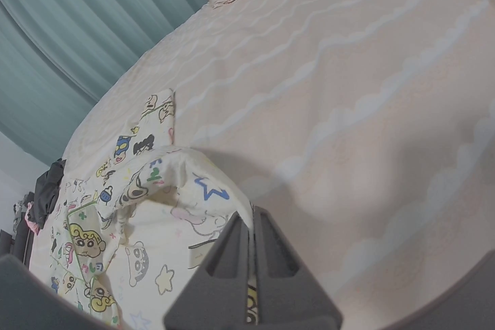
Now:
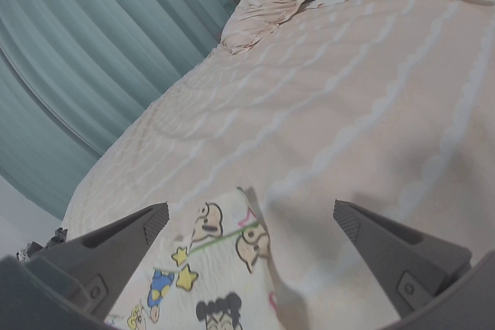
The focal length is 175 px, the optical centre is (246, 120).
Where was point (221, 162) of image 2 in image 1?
[183, 64]
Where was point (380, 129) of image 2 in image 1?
[260, 36]
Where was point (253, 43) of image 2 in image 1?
[231, 1]
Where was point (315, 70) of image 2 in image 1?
[251, 14]
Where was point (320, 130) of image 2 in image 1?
[234, 41]
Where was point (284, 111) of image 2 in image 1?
[223, 36]
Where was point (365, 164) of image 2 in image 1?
[244, 50]
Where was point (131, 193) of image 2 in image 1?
[125, 102]
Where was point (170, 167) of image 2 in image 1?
[154, 78]
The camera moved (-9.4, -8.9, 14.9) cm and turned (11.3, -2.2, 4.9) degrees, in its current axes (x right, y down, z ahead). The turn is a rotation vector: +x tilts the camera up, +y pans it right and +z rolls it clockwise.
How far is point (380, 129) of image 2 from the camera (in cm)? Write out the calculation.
Same point in image 1: (260, 36)
Lens distortion: too large to triangulate
Estimated depth ≈ 13.1 cm
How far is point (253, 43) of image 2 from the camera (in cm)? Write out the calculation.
Same point in image 1: (231, 1)
Lens distortion: too large to triangulate
Estimated depth ≈ 53.1 cm
